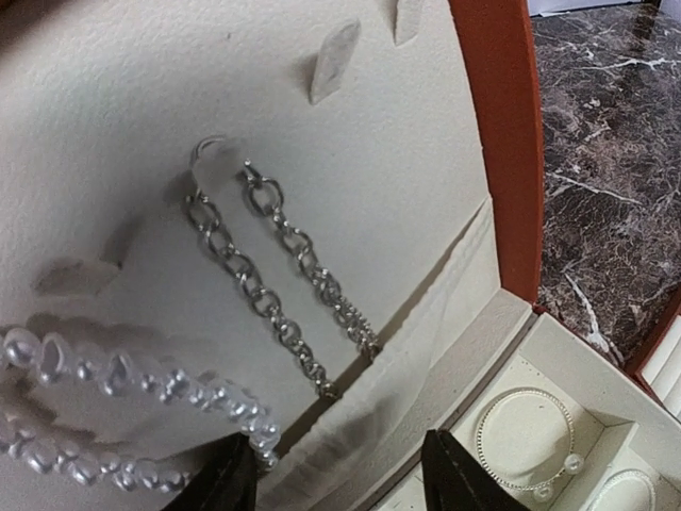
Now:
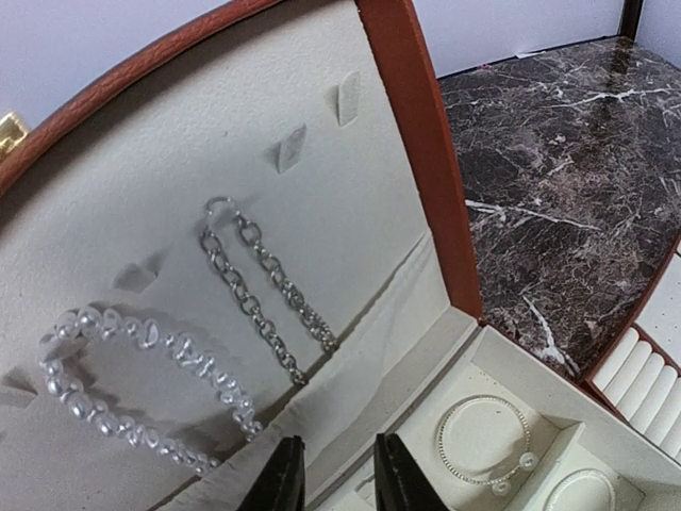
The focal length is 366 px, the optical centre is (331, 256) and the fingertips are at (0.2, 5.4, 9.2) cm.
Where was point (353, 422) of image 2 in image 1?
[391, 433]
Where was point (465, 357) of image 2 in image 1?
[518, 349]
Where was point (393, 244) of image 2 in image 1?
[450, 213]
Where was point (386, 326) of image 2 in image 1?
[438, 318]
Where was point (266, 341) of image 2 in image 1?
[287, 348]
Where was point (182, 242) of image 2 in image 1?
[156, 211]
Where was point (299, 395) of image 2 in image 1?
[330, 412]
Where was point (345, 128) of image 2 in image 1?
[402, 48]
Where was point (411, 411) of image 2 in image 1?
[457, 416]
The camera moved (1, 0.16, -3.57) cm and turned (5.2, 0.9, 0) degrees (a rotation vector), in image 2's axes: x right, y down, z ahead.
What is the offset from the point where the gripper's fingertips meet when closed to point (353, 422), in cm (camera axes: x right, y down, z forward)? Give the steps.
Same point in image 1: (391, 433)
Lens distortion: significant, but it mostly cancels in the depth
Corrected for the turn = (391, 433) rotated by (-5.2, -0.9, 0) degrees = (388, 475)
Parallax in y = 475 − 422 = 53 px
Pixels from centre = 475 − 256 = 219 px
Depth = (focal length × move down − pixels from centre × move ahead) / parallax = (366 × 0.16 − 219 × (-3.57)) / 53 = (58.56 − (-781.83)) / 53 = 840.39 / 53 = 15.9 cm
Right of the camera ≈ 1.0 cm
Down from the camera ≈ 7.7 cm
Offset = (right, down, depth) − fingertips = (1.0, 7.7, 15.9) − (0.2, 5.4, 9.2) = (0.8, 2.3, 6.7) cm
Between the fingers? no
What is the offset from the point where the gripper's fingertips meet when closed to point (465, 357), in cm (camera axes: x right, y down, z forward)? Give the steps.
Same point in image 1: (518, 349)
Lens distortion: too large to triangulate
Depth ≈ 17.4 cm
Right of the camera ≈ 6.9 cm
Down from the camera ≈ 5.1 cm
Offset = (right, down, depth) − fingertips = (6.9, 5.1, 17.4) − (0.2, 5.4, 9.2) = (6.7, -0.3, 8.2) cm
Between the fingers? no
